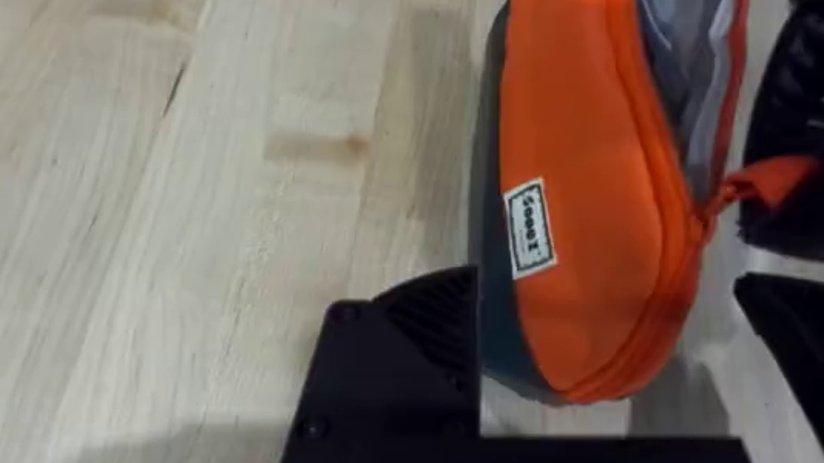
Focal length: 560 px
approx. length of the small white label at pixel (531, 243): 4 centimetres.
